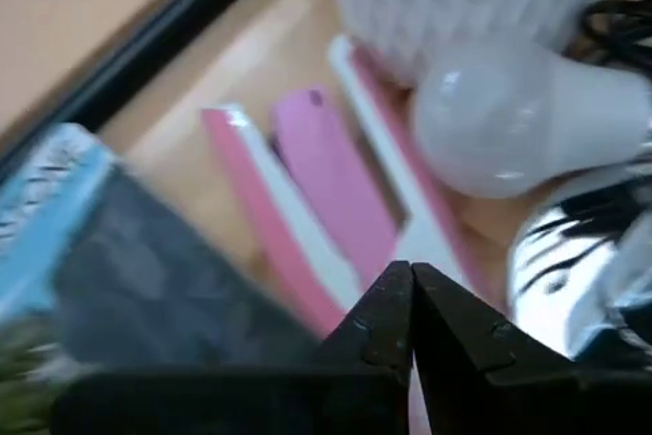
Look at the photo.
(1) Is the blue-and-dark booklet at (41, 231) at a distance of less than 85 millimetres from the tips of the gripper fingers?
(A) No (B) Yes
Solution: A
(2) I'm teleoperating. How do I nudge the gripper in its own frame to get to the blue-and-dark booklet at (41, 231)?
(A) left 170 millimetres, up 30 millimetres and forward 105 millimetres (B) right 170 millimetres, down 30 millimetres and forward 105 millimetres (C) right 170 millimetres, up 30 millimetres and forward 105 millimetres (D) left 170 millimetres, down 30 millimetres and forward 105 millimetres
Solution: D
